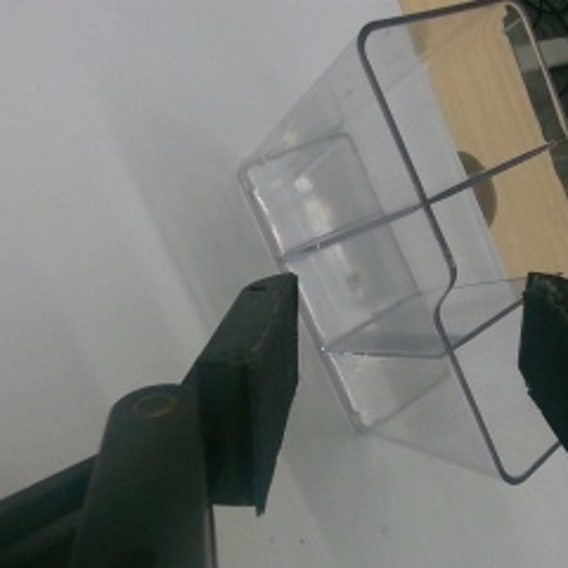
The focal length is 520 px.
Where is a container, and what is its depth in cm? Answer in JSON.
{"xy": [358, 183], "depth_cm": 14.8}
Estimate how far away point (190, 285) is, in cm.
19.1
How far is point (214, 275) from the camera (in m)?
0.196
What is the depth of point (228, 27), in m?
0.208
